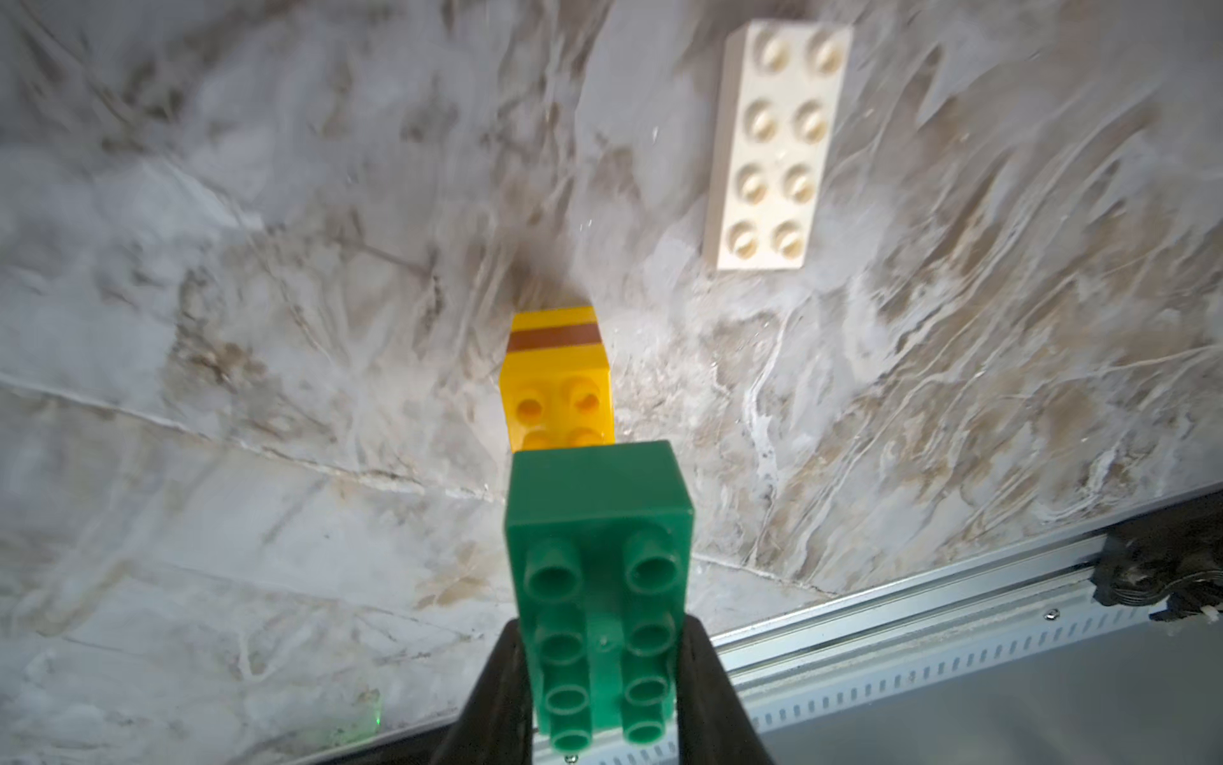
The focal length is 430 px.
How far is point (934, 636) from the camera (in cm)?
29.9
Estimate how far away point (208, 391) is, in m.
0.172
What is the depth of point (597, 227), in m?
0.160
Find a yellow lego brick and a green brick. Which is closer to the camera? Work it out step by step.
Yellow lego brick: at (554, 370), depth ≈ 12.3 cm
Green brick: at (596, 505), depth ≈ 7.1 cm
Comparison: 7.1 < 12.3
Answer: green brick
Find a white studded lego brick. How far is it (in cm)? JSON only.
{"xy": [783, 65], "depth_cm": 12.7}
